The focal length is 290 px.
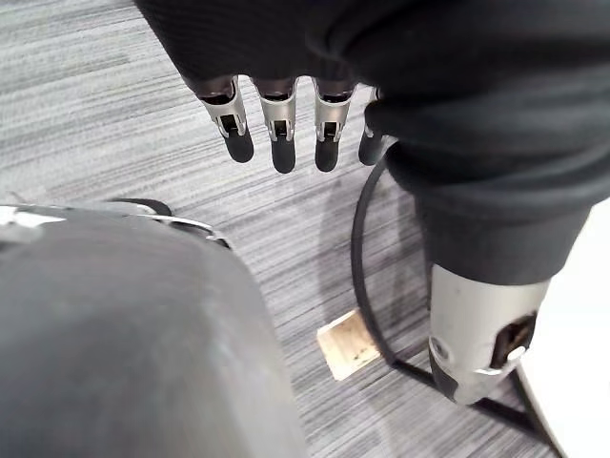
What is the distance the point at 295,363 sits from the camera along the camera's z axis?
603mm

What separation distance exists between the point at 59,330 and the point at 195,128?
1.972 ft

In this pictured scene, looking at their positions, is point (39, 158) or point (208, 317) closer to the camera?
point (208, 317)

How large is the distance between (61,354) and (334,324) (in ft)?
1.88

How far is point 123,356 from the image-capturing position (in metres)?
0.11

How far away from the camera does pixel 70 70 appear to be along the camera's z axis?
1.870 ft

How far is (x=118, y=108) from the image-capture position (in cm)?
58.3

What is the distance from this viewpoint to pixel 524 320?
0.10 m

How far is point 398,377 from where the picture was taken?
653 mm

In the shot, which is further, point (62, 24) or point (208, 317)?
point (62, 24)

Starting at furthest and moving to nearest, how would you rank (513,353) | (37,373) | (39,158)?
(39,158), (513,353), (37,373)

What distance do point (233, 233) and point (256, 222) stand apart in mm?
55

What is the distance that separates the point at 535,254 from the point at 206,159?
632mm

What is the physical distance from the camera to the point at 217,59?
0.09 metres

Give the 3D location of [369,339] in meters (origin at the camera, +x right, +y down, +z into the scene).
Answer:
(0.127, 0.228, 0.650)

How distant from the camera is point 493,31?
0.142 ft

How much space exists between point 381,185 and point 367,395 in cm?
48.5

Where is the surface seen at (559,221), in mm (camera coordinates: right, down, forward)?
(63, -4, 75)

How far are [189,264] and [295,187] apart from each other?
1.690ft

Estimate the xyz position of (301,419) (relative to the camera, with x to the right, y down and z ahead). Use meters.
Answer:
(-0.023, 0.368, 0.588)

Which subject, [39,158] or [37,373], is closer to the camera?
[37,373]

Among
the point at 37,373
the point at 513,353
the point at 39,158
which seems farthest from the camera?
the point at 39,158

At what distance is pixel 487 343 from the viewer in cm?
11.5
